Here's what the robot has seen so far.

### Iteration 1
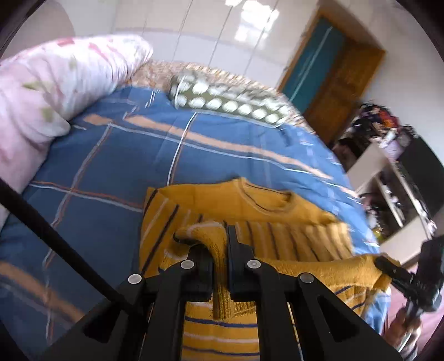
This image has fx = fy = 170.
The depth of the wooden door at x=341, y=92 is 76 inches.
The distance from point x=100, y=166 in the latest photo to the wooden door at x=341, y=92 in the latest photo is 123 inches.

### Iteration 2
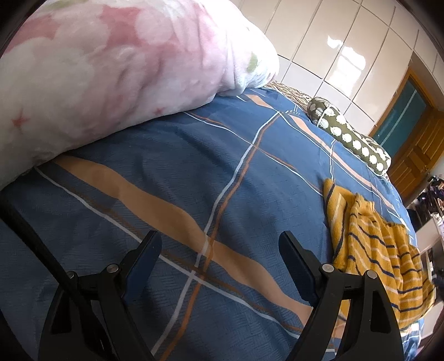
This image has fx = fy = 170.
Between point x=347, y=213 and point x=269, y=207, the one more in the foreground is point x=269, y=207.
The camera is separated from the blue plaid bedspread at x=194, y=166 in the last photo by 8 inches.
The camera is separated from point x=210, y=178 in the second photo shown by 7 inches.
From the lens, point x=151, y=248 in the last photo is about 4 inches away.
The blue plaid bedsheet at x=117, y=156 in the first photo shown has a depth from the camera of 12 inches.
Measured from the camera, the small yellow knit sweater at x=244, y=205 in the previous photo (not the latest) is 13 inches away.
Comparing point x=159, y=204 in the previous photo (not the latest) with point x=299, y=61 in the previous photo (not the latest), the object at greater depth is point x=299, y=61 in the previous photo (not the latest).
